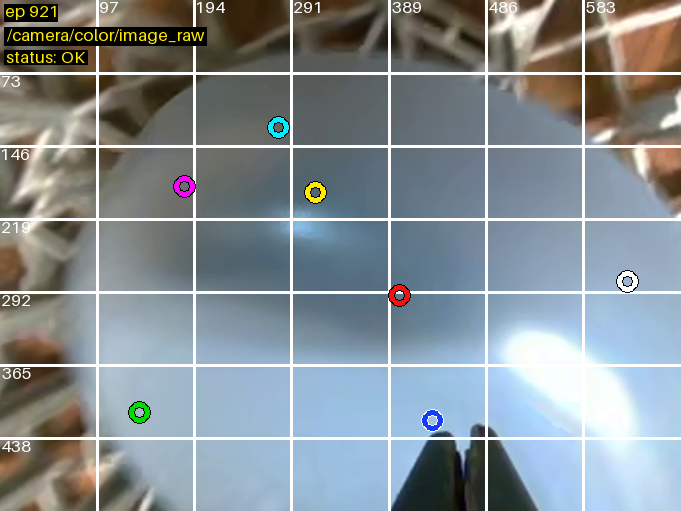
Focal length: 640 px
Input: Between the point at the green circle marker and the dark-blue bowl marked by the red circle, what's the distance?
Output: about 89 millimetres
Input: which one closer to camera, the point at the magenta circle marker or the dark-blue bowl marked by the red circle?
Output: the dark-blue bowl marked by the red circle
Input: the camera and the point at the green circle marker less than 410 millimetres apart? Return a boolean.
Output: true
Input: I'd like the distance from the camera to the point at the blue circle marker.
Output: about 143 millimetres
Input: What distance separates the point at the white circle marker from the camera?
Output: about 132 millimetres
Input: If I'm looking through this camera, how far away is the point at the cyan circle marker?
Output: about 148 millimetres
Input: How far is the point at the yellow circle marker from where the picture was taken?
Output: about 140 millimetres
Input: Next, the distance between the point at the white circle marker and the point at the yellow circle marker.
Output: about 72 millimetres
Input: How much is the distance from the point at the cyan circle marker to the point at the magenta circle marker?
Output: about 28 millimetres
